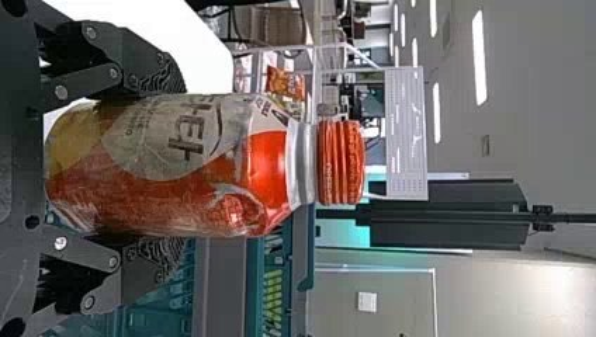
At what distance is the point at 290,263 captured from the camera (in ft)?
1.777

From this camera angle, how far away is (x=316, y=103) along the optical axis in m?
1.560

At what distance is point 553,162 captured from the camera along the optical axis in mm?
2613

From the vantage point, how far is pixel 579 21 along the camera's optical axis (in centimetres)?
244.5

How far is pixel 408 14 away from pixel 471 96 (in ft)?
14.363

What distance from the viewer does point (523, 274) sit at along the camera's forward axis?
195.0 cm

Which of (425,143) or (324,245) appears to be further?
(324,245)

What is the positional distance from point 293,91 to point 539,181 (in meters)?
2.565

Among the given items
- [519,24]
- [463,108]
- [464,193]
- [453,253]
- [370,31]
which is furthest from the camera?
[370,31]

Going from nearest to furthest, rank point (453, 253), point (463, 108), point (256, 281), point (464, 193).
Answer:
point (256, 281) < point (464, 193) < point (453, 253) < point (463, 108)

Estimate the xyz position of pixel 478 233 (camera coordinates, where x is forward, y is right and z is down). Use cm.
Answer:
(142.9, 85.3, 31.5)

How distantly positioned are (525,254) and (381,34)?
7.682m

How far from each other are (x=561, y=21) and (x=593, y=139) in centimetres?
118.2

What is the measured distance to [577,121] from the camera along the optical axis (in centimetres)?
238.5

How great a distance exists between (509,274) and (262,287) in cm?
228.6

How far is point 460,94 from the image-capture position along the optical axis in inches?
189.62

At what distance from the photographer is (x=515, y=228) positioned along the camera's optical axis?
4.545 feet

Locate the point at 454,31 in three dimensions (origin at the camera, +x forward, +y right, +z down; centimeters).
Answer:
(522.3, 271.0, -235.2)

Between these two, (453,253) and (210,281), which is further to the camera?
(453,253)

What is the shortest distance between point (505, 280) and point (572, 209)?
3.192ft

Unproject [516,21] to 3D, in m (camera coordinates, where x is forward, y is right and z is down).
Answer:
(3.346, 2.427, -1.620)

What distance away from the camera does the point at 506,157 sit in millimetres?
3349

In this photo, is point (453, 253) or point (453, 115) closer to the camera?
point (453, 253)
